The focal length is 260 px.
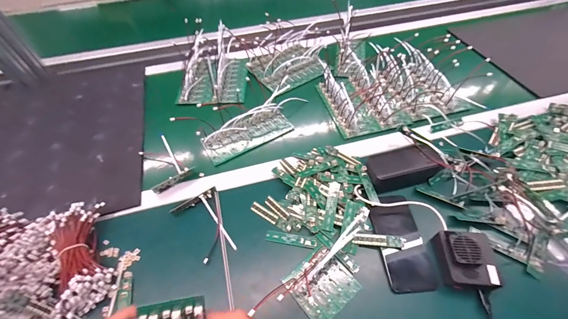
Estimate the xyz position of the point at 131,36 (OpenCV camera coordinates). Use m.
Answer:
(-0.619, -0.500, 1.066)

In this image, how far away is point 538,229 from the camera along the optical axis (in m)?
0.417

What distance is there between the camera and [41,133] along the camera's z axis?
594 mm

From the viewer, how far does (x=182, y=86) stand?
660mm

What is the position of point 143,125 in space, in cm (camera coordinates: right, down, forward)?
(-33.2, -8.0, 61.7)

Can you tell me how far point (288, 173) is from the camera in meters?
0.520

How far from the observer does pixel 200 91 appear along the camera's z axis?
0.684m

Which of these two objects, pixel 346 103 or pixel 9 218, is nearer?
pixel 9 218

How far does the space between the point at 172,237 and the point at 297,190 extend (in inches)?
9.05

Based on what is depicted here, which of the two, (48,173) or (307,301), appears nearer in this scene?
(307,301)

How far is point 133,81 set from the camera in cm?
70.9

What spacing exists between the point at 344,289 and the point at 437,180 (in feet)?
0.876

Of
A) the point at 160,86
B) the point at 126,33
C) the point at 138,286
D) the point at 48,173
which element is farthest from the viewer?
the point at 126,33

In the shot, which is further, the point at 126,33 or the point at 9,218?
the point at 126,33

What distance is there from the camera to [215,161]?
55.0cm

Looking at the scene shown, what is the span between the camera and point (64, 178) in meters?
0.532

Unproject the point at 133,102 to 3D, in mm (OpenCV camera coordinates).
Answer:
(-377, -142, 655)

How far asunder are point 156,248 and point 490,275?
513mm

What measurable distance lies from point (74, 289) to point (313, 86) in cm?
60.7

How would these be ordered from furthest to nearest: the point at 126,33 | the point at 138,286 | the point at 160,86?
the point at 126,33 > the point at 160,86 > the point at 138,286

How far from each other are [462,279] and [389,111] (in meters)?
0.354

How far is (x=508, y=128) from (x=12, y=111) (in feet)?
4.236

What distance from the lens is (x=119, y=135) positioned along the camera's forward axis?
0.601 meters
